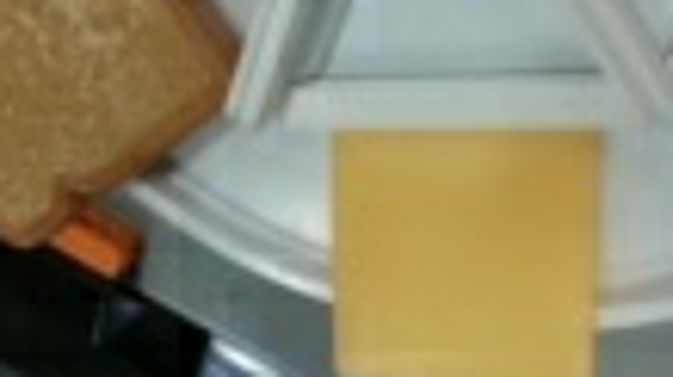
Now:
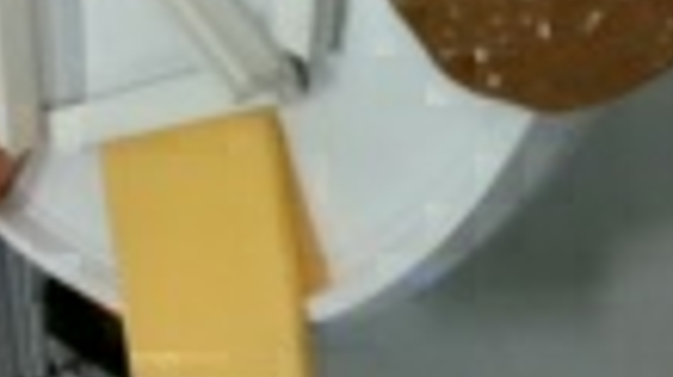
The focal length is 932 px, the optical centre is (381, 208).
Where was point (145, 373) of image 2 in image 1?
[357, 363]
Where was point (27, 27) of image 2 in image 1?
[314, 5]
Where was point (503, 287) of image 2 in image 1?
hidden
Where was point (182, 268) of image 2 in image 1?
[438, 266]
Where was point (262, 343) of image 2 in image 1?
[540, 346]
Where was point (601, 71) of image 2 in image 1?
out of view
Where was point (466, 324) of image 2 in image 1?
hidden
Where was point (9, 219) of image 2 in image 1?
[156, 186]
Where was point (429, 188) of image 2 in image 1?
out of view
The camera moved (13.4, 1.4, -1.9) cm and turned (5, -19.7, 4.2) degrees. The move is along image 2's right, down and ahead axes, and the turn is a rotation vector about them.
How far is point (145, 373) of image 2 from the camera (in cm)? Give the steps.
Match in image 1: (357, 363)
Lens distortion: small
Without the rotation = (357, 363) rotated by (-5, 19.7, -4.2) degrees = (706, 449)
Shift in x = 706 − 145 = 561 px
Pixels from centre = 706 − 381 = 325 px
Depth = (focal length × move right − pixels from centre × move ahead) ÷ shift = (932 × 13.4 − 325 × (-1.9)) ÷ 561 = (12488.8 − (-617.5)) ÷ 561 = 13106.3 ÷ 561 = 23.4 cm
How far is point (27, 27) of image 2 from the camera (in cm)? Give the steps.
Match in image 1: (314, 5)
Lens distortion: small
Without the rotation = (314, 5) rotated by (-5, 19.7, -4.2) degrees = (627, 78)
Shift in x = 627 − 27 = 600 px
Pixels from centre = 627 − 381 = 246 px
Depth = (focal length × move right − pixels from centre × move ahead) ÷ shift = (932 × 13.4 − 246 × (-1.9)) ÷ 600 = (12488.8 − (-467.4)) ÷ 600 = 12956.2 ÷ 600 = 21.6 cm
